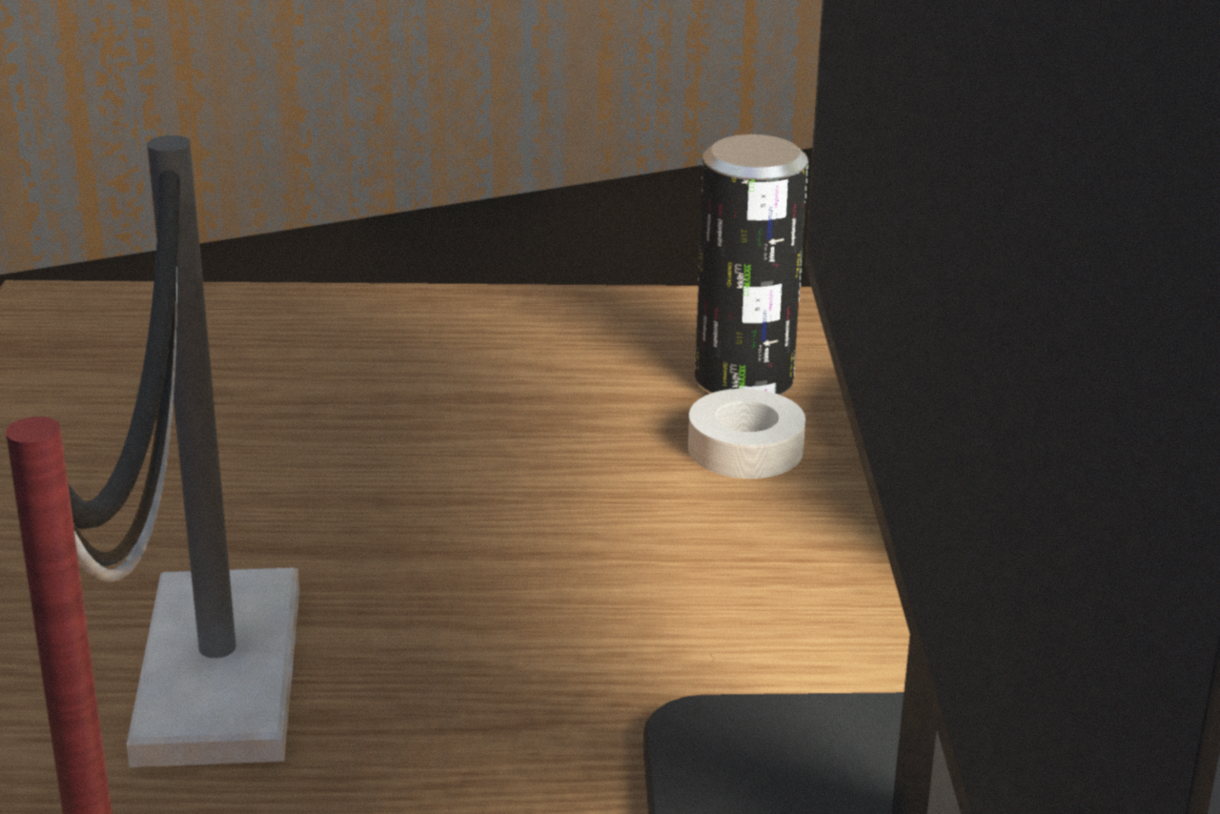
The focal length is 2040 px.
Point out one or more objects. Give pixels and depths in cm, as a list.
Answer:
- can (749, 263): 103.2 cm

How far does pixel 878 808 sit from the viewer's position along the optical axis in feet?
2.54

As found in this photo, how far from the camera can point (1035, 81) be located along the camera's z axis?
1.643 feet

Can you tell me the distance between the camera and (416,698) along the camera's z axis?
0.85 meters

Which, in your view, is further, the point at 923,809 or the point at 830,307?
the point at 830,307

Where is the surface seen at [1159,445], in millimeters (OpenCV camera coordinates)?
(109, 8, 403)

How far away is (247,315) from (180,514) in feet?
0.70

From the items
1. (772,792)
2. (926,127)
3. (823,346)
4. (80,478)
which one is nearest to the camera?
(926,127)

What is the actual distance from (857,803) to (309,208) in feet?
8.85

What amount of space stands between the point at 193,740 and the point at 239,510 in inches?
7.65

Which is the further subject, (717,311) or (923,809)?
(717,311)

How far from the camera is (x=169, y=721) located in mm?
808

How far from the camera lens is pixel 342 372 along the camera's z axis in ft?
3.61

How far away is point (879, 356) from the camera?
729 mm

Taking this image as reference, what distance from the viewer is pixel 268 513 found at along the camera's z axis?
3.196 feet

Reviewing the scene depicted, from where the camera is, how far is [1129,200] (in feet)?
1.39

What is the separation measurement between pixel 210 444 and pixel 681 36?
2795 mm

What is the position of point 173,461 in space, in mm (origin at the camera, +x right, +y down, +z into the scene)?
(-217, 27, 1015)
